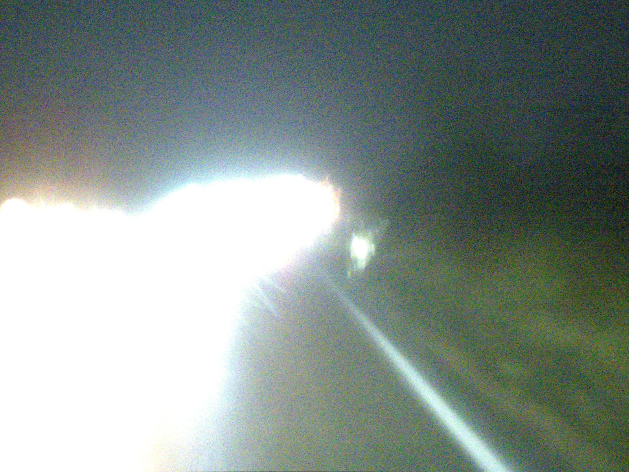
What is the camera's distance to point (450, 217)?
40.1 meters

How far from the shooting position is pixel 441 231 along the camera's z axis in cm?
4026

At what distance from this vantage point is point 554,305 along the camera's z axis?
24.1m

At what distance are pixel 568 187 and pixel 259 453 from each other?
18.9 meters

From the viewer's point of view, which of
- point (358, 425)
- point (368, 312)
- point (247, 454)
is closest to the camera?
point (247, 454)

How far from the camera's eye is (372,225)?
116 ft

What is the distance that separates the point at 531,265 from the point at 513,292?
63cm

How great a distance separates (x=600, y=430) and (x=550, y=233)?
16.8 metres

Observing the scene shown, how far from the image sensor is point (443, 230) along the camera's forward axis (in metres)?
40.3

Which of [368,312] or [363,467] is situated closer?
[363,467]

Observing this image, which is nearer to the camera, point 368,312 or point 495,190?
point 368,312

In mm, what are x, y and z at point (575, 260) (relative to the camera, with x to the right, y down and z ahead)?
(4742, 440, 24580)

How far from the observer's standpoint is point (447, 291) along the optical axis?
29540 millimetres

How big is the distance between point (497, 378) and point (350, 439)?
3.77m

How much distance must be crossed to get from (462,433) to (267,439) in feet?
4.85

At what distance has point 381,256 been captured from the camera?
3540 cm

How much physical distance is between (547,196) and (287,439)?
19191 millimetres

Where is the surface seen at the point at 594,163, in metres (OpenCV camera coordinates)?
(5.07, -1.31, 24.48)

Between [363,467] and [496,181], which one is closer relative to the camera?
[363,467]

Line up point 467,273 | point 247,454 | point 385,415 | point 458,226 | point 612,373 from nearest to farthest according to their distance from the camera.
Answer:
point 247,454 < point 385,415 < point 612,373 < point 467,273 < point 458,226

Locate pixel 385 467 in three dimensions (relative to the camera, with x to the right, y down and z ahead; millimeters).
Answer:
(430, 1402, 8233)

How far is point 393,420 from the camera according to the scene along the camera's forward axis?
32.8 ft

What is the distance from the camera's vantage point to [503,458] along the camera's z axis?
335 inches
